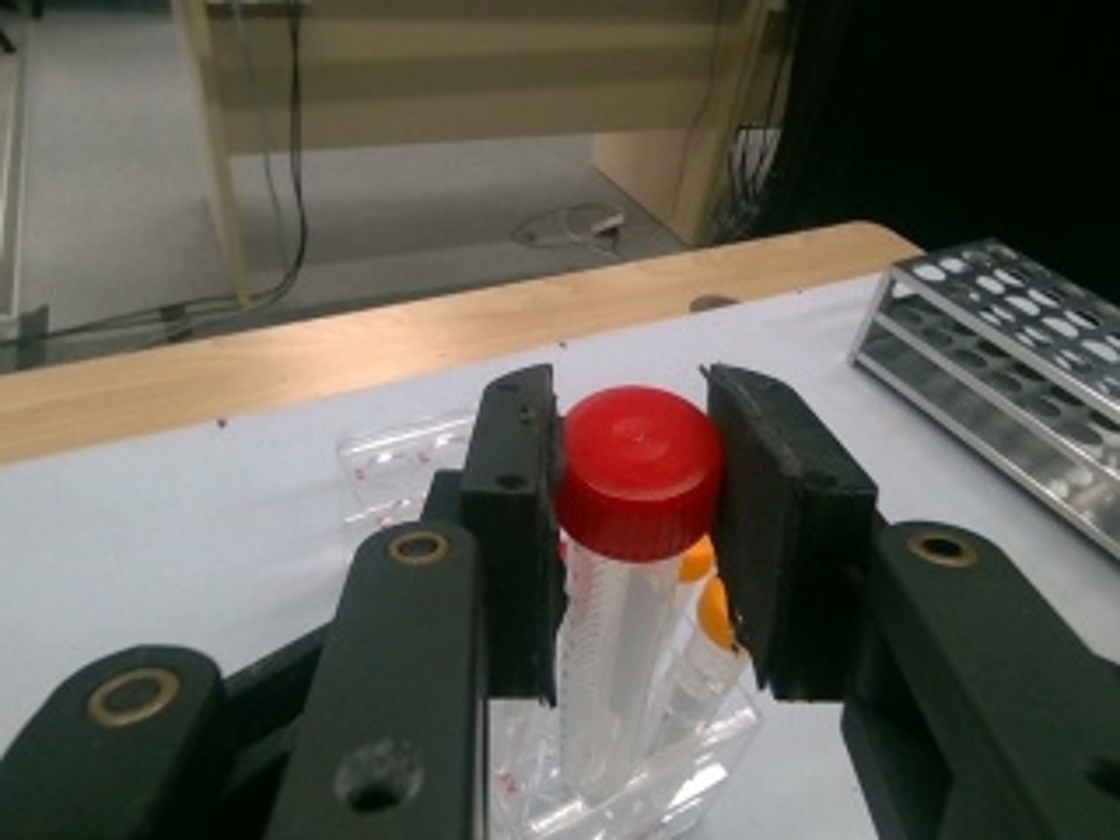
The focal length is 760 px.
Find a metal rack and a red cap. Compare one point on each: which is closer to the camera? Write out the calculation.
Metal rack: at (1090, 397), depth ≈ 36.6 cm
Red cap: at (642, 470), depth ≈ 9.7 cm
Depths: 9.7 < 36.6
Closer to the camera: red cap
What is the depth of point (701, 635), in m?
0.192
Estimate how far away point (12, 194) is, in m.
1.864
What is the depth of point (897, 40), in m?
1.278
